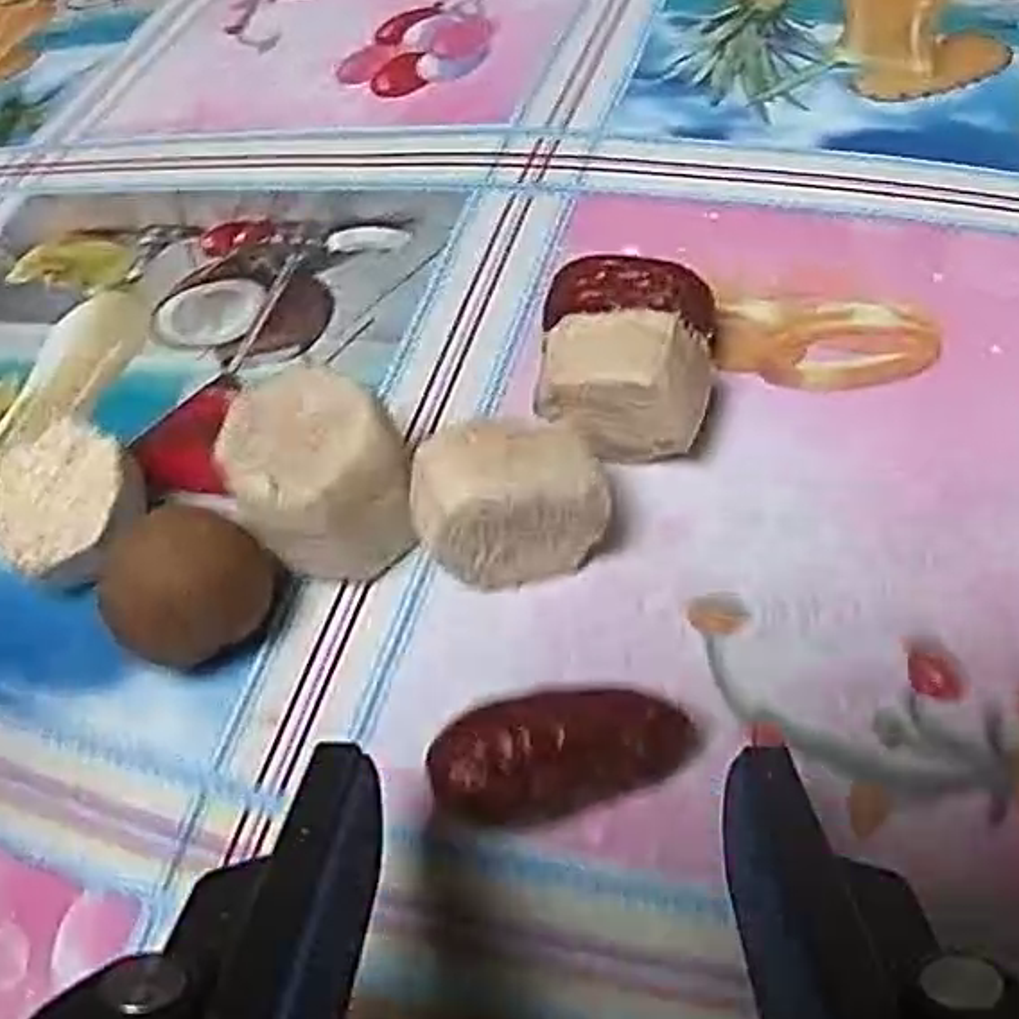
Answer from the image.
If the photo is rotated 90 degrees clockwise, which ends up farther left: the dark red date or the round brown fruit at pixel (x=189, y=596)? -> The dark red date
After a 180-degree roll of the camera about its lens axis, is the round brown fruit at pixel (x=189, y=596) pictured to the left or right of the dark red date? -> Right
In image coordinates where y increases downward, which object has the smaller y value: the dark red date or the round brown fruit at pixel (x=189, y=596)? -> The round brown fruit
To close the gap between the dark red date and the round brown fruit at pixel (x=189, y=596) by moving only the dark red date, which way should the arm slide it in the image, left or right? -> Left
